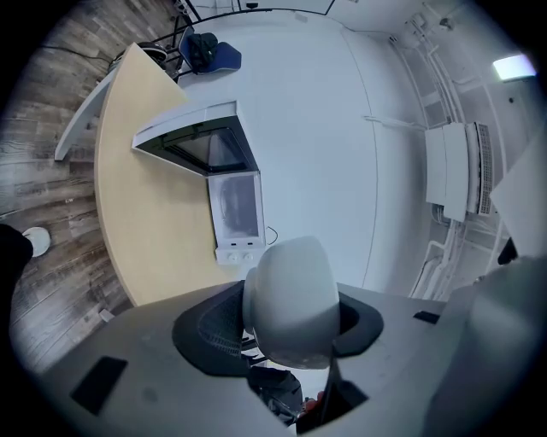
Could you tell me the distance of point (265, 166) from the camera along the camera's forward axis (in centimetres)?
98.7

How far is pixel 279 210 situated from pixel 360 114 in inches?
48.08

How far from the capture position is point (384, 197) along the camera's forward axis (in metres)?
1.093

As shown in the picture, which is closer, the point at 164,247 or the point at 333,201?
the point at 164,247

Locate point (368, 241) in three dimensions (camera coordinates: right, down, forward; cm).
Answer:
(99.5, 25.2, 118.3)

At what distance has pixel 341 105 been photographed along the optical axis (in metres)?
0.883

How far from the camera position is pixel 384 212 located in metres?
1.127

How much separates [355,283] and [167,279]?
1.735 m

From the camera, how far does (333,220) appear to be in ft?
3.652

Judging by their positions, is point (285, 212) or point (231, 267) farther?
point (285, 212)

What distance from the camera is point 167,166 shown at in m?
0.276

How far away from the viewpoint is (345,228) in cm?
113.6

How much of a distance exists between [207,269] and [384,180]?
1619 millimetres

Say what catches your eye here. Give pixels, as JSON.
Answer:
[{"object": "bowl", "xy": [291, 300]}]

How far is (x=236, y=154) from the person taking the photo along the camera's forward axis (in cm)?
32.6

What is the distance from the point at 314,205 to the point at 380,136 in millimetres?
1039

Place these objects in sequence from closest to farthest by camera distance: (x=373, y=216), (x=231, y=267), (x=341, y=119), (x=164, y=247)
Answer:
(x=164, y=247), (x=231, y=267), (x=341, y=119), (x=373, y=216)

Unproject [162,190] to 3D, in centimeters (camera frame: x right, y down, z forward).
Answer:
(-28.7, -6.9, 26.6)
